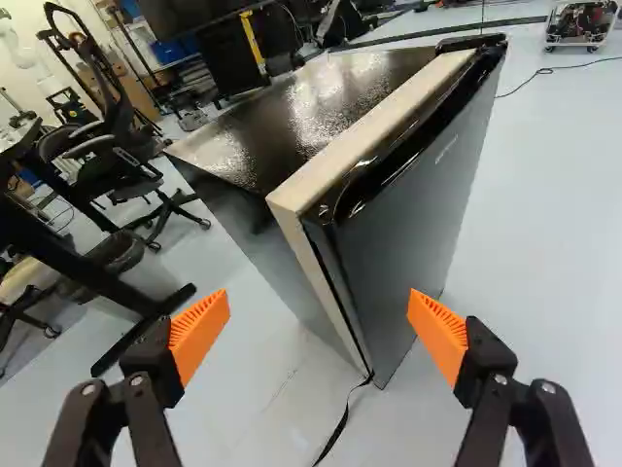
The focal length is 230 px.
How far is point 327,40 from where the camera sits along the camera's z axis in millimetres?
4518

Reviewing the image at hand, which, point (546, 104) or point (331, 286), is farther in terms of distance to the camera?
point (546, 104)

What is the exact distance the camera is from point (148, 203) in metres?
2.103

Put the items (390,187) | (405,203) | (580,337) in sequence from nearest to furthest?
(390,187)
(405,203)
(580,337)

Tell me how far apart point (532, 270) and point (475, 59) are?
2.965 feet

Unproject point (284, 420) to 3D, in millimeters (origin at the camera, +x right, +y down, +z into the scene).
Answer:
(-123, 595, 776)

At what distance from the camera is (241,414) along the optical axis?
818 mm

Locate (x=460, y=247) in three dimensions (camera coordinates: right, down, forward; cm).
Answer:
(62.1, 1.8, 103.4)

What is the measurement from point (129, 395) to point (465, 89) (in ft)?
1.458

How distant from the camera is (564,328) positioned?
0.760m

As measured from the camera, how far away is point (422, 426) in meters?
0.685

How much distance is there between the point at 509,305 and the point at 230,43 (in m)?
4.152

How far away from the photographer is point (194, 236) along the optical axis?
158.1 cm

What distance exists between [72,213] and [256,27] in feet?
11.696

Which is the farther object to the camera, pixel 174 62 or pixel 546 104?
pixel 174 62

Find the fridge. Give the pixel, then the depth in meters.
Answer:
(413, 204), 0.311 meters

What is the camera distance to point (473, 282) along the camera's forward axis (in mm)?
923

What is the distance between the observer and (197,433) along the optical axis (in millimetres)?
813
